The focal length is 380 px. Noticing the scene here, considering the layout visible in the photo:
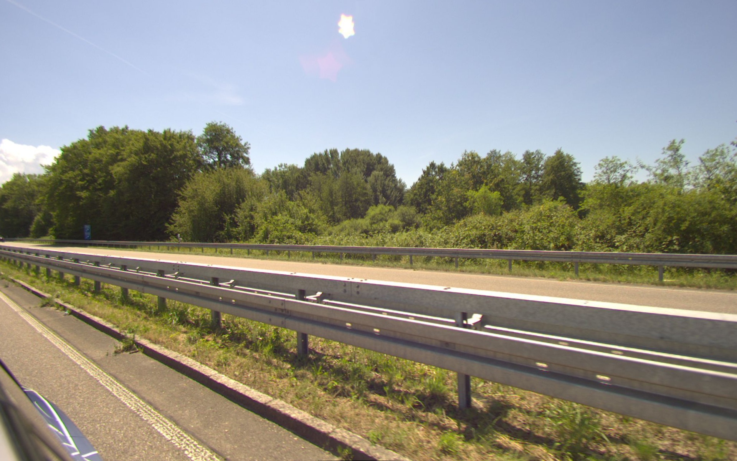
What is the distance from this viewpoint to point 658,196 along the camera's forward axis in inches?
513

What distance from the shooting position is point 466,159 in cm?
3685

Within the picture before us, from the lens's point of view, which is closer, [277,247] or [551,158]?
[277,247]

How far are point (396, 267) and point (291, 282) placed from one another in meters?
5.26

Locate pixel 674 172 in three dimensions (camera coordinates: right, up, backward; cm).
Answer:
(1093, 193, -1343)

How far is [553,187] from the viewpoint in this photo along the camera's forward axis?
207 ft

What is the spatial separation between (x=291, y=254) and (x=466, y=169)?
21833 mm

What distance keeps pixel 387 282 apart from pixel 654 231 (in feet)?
30.2

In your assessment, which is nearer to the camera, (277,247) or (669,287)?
(669,287)

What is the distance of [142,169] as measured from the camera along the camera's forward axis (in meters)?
50.8

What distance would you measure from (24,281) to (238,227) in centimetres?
2061

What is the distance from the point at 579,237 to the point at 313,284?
33.0ft

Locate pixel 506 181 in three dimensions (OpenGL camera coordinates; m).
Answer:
(12.90, 4.17, -34.41)

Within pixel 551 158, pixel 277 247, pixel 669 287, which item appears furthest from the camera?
pixel 551 158

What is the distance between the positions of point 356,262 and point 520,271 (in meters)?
7.01

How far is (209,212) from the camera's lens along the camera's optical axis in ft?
121

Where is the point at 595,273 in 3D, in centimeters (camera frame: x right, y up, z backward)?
(711, -132, -1172)

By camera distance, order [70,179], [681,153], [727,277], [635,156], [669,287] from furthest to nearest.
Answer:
[70,179] > [635,156] > [681,153] > [727,277] > [669,287]

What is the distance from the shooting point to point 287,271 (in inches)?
574

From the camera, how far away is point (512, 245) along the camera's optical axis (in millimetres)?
15310

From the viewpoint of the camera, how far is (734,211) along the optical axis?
11.5 metres

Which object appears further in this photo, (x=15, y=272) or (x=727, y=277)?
(x=15, y=272)

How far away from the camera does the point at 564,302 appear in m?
7.53
